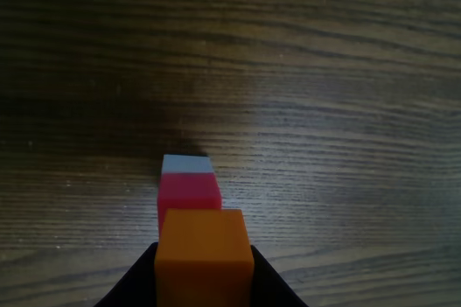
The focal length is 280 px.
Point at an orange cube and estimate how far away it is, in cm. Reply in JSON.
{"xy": [204, 261], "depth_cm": 7.4}
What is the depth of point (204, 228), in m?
0.087
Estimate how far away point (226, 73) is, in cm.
14.9
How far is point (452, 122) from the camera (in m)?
0.167
